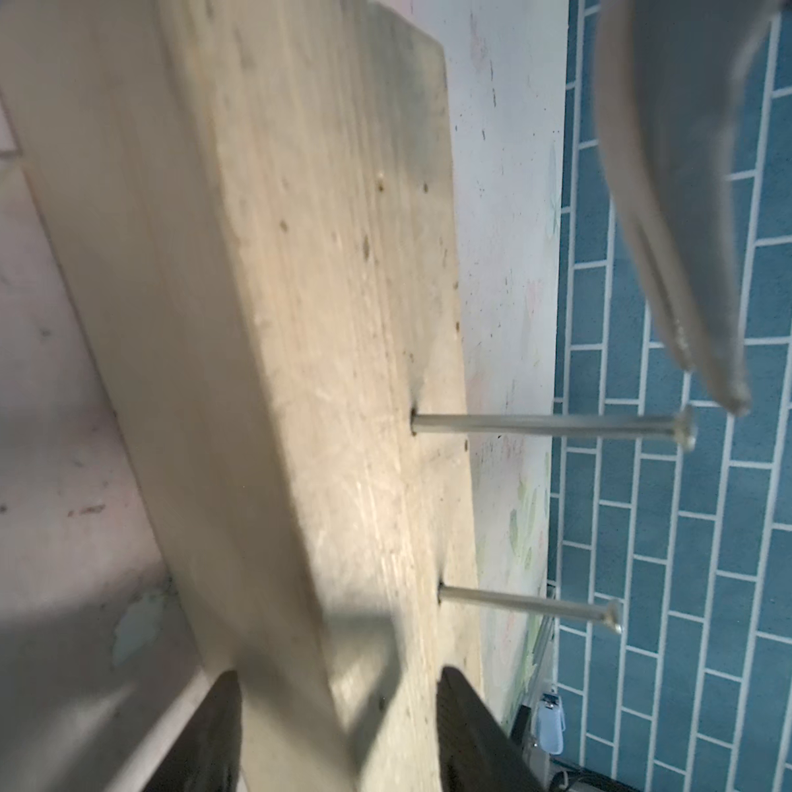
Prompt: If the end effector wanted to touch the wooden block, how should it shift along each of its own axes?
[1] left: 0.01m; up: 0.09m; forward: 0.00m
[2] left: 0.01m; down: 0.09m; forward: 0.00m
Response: 1

